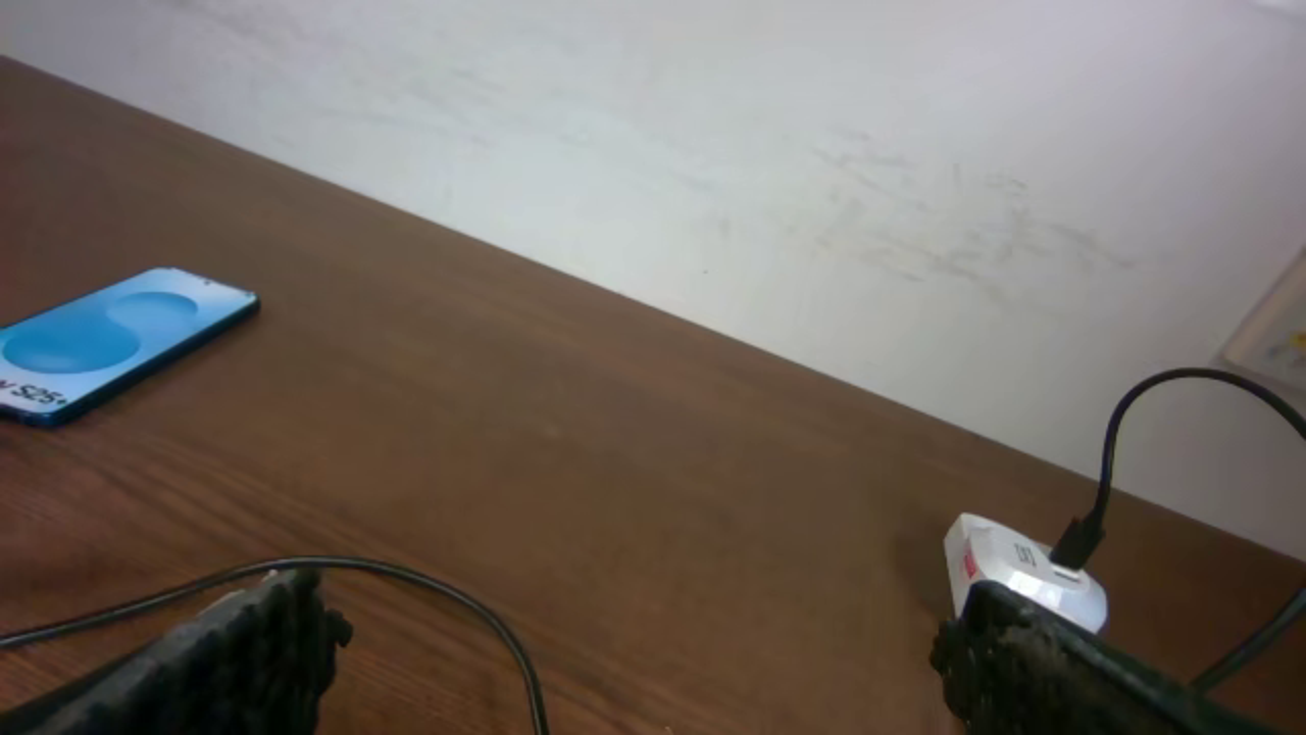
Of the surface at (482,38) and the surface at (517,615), the surface at (482,38) is higher.
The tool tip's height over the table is 17.5 cm.
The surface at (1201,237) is 22.0 cm above the table.
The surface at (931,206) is 17.4 cm above the table.
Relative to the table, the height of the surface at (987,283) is 13.2 cm.
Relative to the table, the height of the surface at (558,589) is 0.0 cm.
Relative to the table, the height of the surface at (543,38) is 19.7 cm.
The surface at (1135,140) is 26.8 cm above the table.
